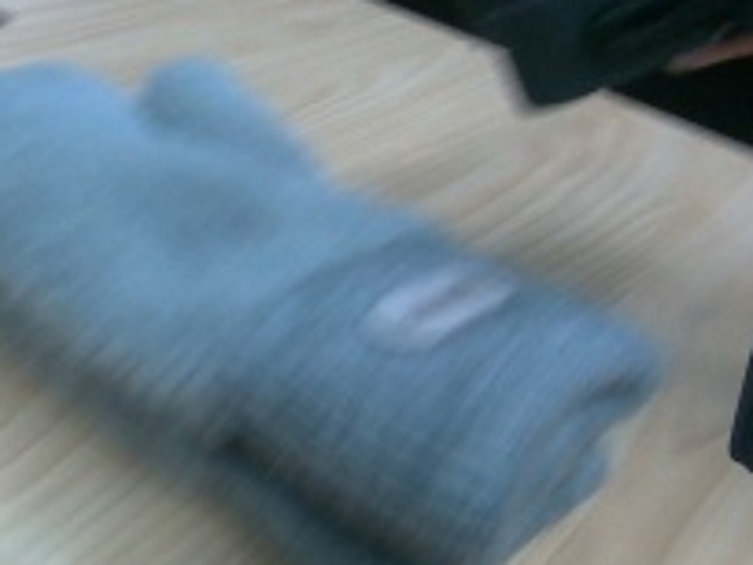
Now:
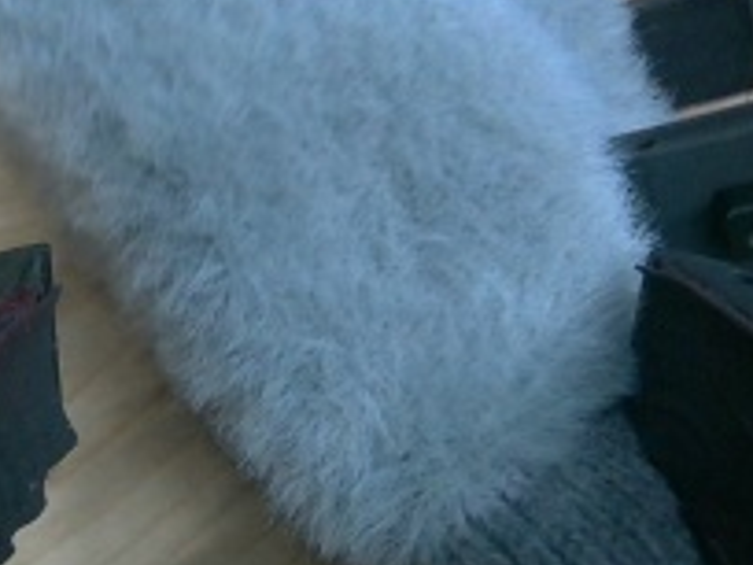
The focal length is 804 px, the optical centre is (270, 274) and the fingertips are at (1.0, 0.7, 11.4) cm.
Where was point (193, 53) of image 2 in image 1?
[57, 200]
